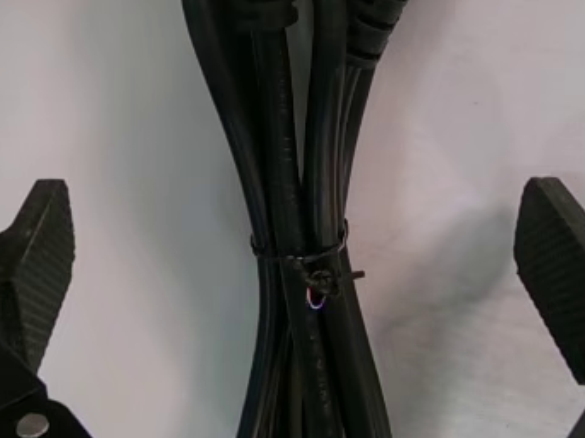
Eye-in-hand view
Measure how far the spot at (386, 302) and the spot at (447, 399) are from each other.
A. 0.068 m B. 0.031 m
B. 0.031 m
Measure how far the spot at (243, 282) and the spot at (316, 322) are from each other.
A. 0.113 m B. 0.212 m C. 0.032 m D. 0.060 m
D. 0.060 m
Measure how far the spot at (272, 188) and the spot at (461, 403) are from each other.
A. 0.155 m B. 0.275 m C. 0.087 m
C. 0.087 m
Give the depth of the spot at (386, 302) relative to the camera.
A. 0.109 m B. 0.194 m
B. 0.194 m
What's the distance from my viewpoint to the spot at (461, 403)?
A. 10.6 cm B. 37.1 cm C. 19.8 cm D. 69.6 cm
C. 19.8 cm
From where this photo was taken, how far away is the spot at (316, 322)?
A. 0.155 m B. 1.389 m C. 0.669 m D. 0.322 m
A. 0.155 m
